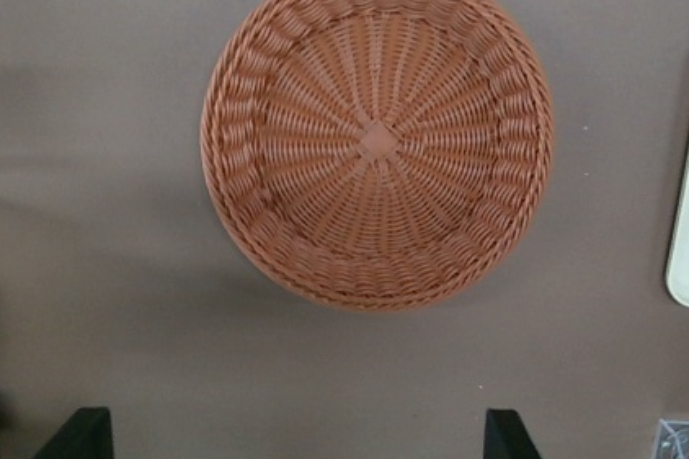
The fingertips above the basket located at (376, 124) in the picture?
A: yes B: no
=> B
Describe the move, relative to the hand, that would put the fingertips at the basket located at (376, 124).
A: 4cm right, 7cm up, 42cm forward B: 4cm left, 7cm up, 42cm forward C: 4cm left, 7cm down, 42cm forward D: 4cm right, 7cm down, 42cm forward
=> A
